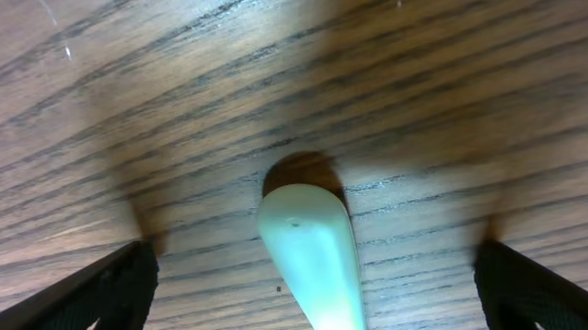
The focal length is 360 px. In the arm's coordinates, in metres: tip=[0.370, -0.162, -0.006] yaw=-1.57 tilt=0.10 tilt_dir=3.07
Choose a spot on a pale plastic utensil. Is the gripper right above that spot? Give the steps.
Pale plastic utensil: pixel (306, 231)
Going straight down, the gripper lands at: (310, 262)
Gap right in the image ≈ -0.001 m
Gap up in the image ≈ 0.019 m
Image right, in the arm's axes = (cos(yaw), sin(yaw)) = (cos(-1.57), sin(-1.57)) = (0.001, -1.000)
Image up, in the arm's axes = (-sin(yaw), cos(yaw)) = (1.000, 0.001)
Move = gap right · image right + gap up · image up = -0.001 · (0.001, -1.000) + 0.019 · (1.000, 0.001) = (0.019, 0.001) m
Goal = tip + move = (0.370, -0.162) + (0.019, 0.001) = (0.389, -0.161) m
Length of the move = √(0.019² + 0.001²) = 0.019 m
Lined up (within 0.02 m)? 0.019 < 0.02, so yes
